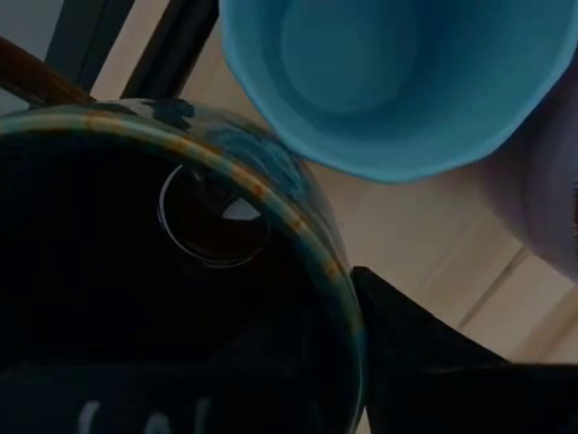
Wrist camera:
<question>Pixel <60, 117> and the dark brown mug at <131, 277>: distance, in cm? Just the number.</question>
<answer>9.6</answer>
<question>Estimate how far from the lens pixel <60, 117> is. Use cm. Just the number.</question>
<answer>7.2</answer>
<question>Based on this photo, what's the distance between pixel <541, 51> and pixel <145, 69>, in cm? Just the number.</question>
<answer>19.2</answer>
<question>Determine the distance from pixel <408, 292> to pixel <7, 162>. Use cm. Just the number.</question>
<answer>19.1</answer>
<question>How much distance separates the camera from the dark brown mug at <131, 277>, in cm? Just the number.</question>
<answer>15.6</answer>
